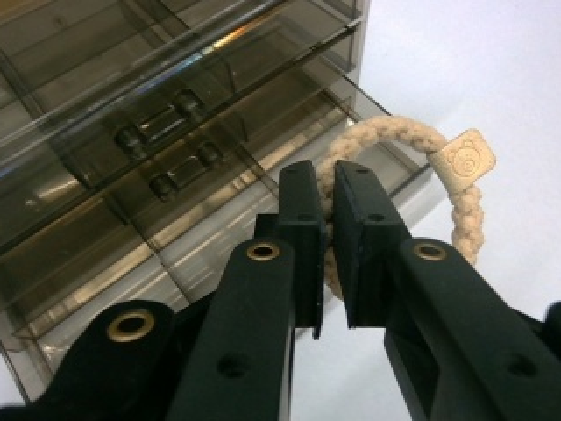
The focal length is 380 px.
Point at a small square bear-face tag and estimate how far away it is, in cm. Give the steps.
Position in the image: (461, 162)
Endpoints: (439, 176), (486, 145)
Apparent span = sqrt((486 - 439)^2 + (176 - 145)^2) = 56 px
True span: about 1.5 cm
Depth = focal length * true span / apparent span = 380 * 1.5 / 56 = 10.2 cm
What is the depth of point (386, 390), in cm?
17.9
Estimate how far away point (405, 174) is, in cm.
23.0
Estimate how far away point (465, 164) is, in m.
0.105
